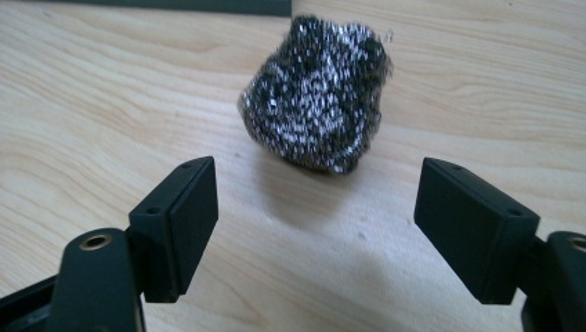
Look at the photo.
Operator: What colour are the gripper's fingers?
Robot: The gripper's fingers are black.
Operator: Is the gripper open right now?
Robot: Yes, it's open.
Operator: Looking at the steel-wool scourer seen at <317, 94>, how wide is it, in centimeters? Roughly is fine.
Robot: 5
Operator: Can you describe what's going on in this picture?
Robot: A shiny, tangled metal scouring pad sits on a pale wood-grain surface. Two dark gripper fingers reach in from the lower left and lower right, open and holding nothing. Part of a dark, straight-edged object shows at the top left.
